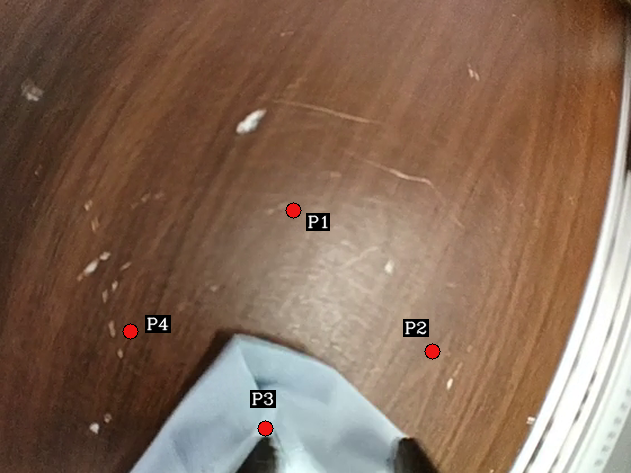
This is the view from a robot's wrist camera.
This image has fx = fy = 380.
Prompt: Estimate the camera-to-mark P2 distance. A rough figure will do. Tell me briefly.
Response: The camera is 13 centimeters from mark P2.

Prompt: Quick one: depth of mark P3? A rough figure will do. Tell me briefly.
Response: 11 centimeters or so.

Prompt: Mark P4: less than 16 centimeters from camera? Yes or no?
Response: Yes.

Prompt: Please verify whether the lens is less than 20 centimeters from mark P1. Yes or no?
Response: Yes.

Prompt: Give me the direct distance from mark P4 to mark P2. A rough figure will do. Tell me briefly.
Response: About 10 centimeters.

